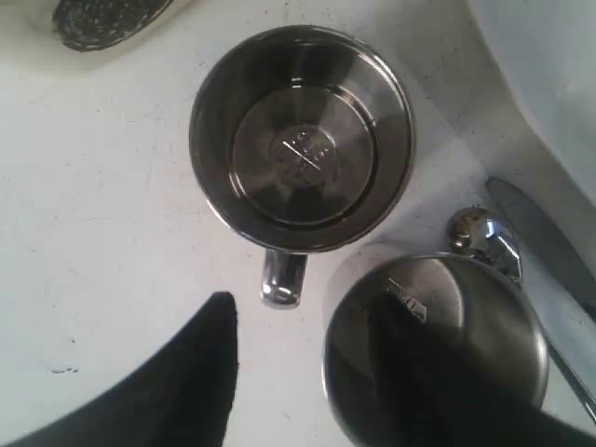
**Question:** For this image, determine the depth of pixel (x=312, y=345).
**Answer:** ~24.7 centimeters

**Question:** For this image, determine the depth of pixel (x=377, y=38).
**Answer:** ~24.6 centimeters

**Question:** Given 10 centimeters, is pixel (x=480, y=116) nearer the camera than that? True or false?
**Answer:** False

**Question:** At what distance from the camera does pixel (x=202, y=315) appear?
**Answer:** ~10.1 centimeters

